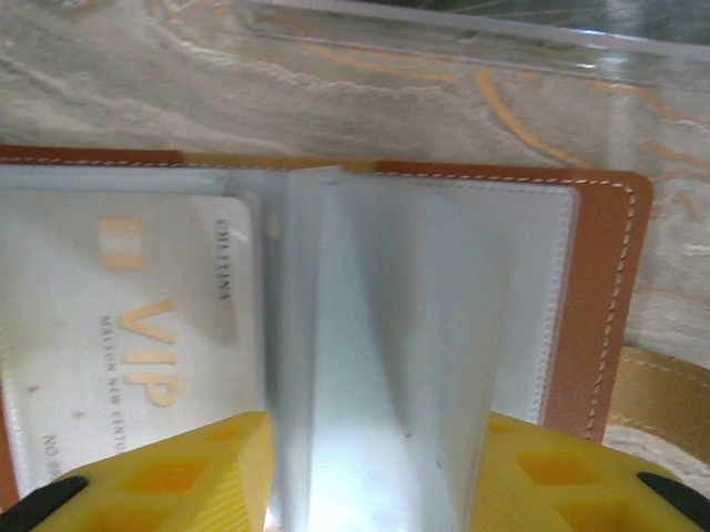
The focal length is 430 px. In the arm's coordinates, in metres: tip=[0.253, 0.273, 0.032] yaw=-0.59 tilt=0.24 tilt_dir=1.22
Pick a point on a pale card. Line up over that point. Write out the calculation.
Pale card: pixel (134, 334)
Going straight down, the gripper lands at: (362, 414)
Offset right in the image ≈ -0.051 m
Offset up in the image ≈ 0.020 m
Image right, in the arm's axes = (cos(yaw), sin(yaw)) = (cos(-0.59), sin(-0.59)) = (0.831, -0.556)
Image up, in the arm's axes = (-sin(yaw), cos(yaw)) = (0.556, 0.831)
Move = offset right · image right + offset up · image up = -0.051 · (0.831, -0.556) + 0.020 · (0.556, 0.831) = (-0.031, 0.045) m
New position = tip + move = (0.253, 0.273) + (-0.031, 0.045) = (0.222, 0.318) m
Distance to move = √((-0.031)² + 0.045²) = 0.055 m
Lined up before moving (within 0.02 m)? 0.055 ≥ 0.02, so no
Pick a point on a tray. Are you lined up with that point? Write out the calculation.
Tray: pixel (466, 27)
Going straight down, the gripper lands at: (362, 414)
Offset right in the image ≈ 0.023 m
Offset up in the image ≈ 0.084 m
Image right, in the arm's axes = (cos(yaw), sin(yaw)) = (cos(-0.59), sin(-0.59)) = (0.831, -0.556)
Image up, in the arm's axes = (-sin(yaw), cos(yaw)) = (0.556, 0.831)
Move = offset right · image right + offset up · image up = 0.023 · (0.831, -0.556) + 0.084 · (0.556, 0.831) = (0.066, 0.057) m
New position = tip + move = (0.253, 0.273) + (0.066, 0.057) = (0.319, 0.330) m
Distance to move = √(0.066² + 0.057²) = 0.087 m
Lined up (within 0.02 m)? 0.087 ≥ 0.02, so no
